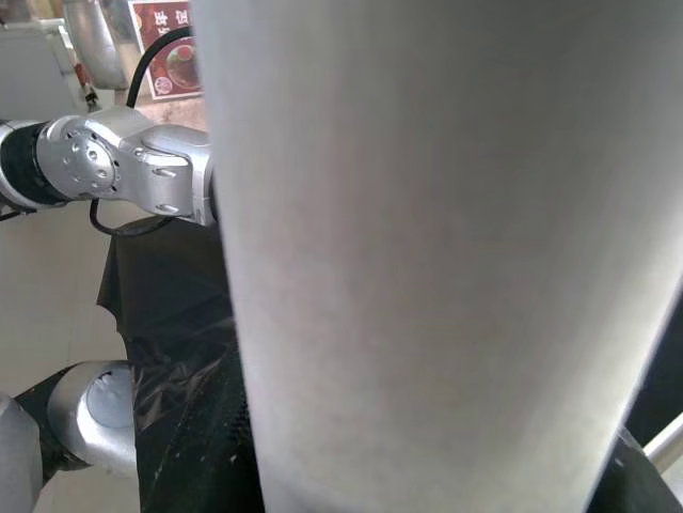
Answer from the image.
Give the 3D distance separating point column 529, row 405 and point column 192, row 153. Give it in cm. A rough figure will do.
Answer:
Approximately 26 centimetres
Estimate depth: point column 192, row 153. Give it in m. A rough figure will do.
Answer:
Approximately 0.27 metres
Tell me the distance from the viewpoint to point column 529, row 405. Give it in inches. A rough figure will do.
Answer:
Approximately 2 inches
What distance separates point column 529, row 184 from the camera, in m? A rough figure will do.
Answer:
Approximately 0.04 metres
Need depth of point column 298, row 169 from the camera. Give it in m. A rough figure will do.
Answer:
Approximately 0.05 metres
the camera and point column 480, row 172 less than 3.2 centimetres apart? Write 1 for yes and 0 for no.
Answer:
0
